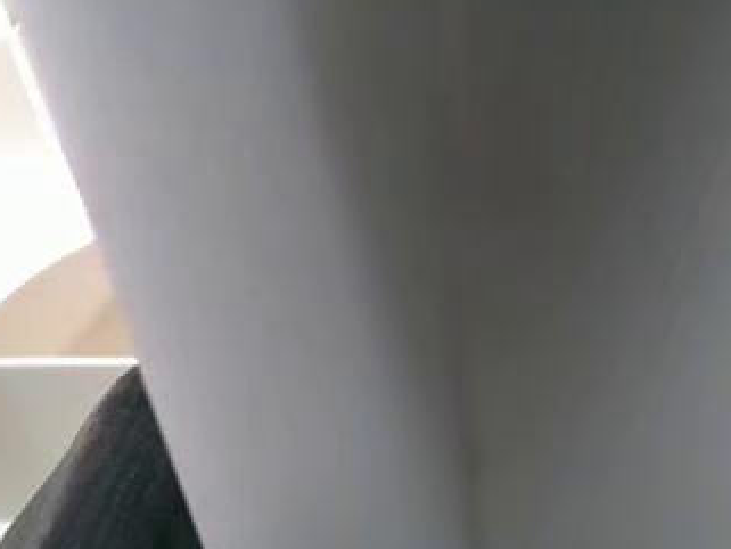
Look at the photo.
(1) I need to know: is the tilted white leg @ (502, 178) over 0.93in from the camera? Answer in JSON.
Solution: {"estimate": true}
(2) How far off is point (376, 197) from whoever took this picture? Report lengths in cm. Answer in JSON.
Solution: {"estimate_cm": 4.4}
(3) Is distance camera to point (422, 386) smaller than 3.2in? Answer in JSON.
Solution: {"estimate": true}
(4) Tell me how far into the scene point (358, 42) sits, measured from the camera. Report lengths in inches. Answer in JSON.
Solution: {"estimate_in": 1.6}
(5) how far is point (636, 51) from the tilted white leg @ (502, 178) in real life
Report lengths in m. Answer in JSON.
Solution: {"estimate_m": 0.008}
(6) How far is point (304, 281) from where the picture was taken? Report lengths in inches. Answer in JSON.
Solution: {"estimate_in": 1.9}
